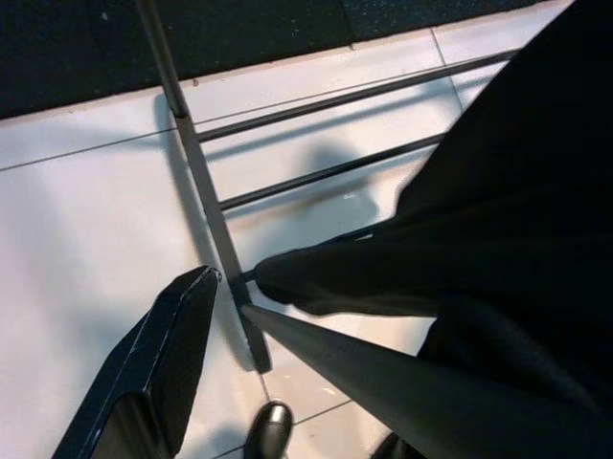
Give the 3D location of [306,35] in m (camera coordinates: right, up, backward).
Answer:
(-0.007, 0.378, -0.769)

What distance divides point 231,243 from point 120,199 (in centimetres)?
19.8

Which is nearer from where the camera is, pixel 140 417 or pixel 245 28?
pixel 140 417

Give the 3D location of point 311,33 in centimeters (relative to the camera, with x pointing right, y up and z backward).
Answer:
(0.5, 38.4, -77.3)

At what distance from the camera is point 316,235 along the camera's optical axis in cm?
69.4

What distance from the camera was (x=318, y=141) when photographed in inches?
28.37

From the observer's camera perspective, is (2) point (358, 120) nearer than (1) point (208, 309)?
No

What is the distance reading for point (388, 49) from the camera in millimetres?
793

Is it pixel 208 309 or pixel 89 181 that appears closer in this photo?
pixel 208 309

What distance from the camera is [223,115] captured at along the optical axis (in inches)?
27.62

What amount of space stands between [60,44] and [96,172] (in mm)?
229

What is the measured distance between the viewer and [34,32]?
64.8 cm

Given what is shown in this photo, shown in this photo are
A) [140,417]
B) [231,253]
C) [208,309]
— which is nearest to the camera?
[140,417]

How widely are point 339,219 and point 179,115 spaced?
1.054 ft

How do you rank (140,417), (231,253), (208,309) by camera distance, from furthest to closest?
(231,253) → (208,309) → (140,417)

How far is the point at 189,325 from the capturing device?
8.4 centimetres

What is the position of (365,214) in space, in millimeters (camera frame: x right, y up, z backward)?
(103, 24, -722)

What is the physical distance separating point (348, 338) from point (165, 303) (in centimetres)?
8.2

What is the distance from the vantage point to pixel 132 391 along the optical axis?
66 millimetres

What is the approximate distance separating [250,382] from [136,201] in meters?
0.350

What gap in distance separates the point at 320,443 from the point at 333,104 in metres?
0.597

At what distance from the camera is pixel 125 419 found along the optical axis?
6.6 centimetres

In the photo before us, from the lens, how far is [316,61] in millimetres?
762
